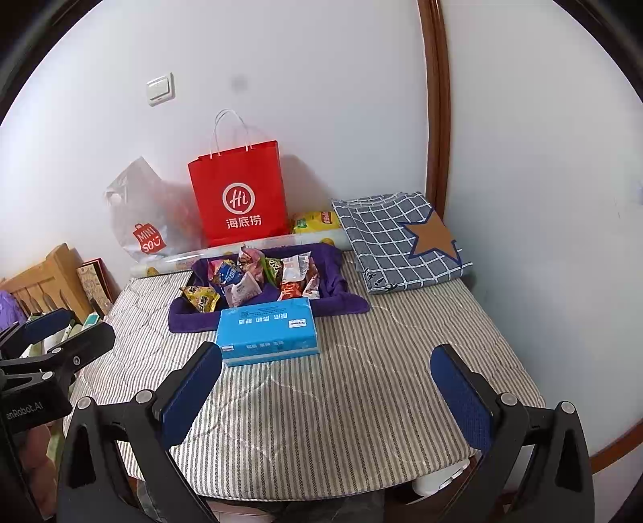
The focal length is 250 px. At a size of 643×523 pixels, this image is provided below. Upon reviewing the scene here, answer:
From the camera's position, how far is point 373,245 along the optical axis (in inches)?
21.78

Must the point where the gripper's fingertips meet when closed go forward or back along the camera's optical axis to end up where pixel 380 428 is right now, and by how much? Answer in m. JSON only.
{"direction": "forward", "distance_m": 0.149}

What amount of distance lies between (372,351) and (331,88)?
0.650 metres

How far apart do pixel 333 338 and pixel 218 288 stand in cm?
24.6

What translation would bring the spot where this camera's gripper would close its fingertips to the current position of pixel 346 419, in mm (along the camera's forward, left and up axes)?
(164, -25, -160)

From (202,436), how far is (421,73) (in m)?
0.978

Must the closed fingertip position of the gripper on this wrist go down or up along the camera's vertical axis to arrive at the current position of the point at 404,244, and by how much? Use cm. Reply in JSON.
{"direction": "up", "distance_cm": 10.6}

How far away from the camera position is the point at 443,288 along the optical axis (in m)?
0.495

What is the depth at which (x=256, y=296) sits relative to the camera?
1.648ft

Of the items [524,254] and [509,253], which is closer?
[524,254]

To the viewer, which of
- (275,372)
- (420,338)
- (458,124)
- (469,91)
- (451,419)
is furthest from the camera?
(458,124)

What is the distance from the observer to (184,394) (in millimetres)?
73

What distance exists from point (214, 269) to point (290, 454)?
409mm

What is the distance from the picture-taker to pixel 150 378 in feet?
1.093

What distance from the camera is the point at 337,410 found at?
0.305 metres

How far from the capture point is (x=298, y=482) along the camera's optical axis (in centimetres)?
22.1

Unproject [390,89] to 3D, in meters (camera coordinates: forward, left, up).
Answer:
(0.548, -0.184, 0.525)

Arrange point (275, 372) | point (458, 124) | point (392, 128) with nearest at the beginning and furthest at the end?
point (275, 372) < point (458, 124) < point (392, 128)

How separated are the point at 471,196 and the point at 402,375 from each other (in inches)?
20.26

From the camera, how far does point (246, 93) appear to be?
511mm

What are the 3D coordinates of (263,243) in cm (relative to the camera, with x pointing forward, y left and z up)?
(59.5, 15.5, 7.4)

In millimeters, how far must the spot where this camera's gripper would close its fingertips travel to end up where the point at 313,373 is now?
253

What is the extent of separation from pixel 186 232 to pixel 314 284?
0.397 metres

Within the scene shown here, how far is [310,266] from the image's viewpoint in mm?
520

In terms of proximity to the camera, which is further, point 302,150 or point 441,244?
point 302,150

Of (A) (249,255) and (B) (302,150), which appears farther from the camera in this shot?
(B) (302,150)

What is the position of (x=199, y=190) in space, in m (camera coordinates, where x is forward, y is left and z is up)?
(0.539, 0.318, 0.208)
